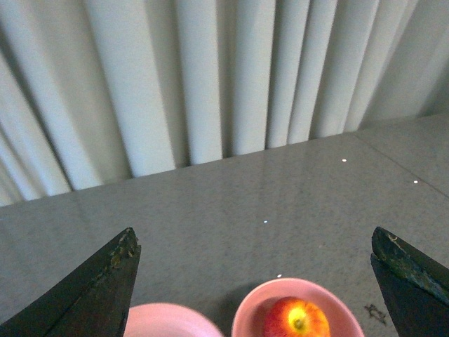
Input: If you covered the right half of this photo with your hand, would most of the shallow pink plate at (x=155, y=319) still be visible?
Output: Yes
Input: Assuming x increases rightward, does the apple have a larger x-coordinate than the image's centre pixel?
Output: Yes
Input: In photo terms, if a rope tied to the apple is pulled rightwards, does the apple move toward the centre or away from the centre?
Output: Away from the centre
